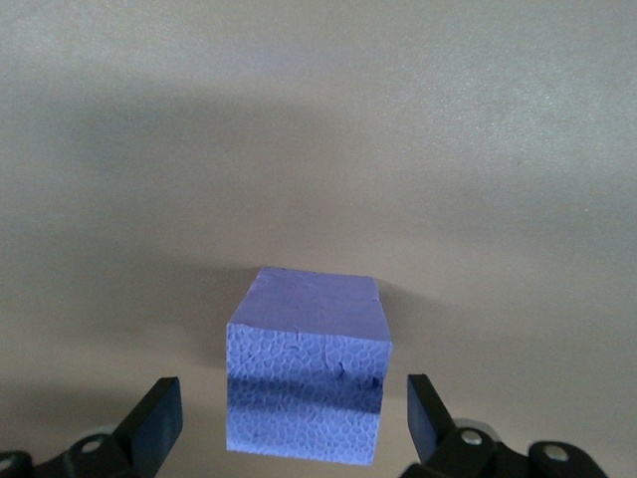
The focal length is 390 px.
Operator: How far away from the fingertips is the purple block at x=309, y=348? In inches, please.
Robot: Approx. 1.4 inches.
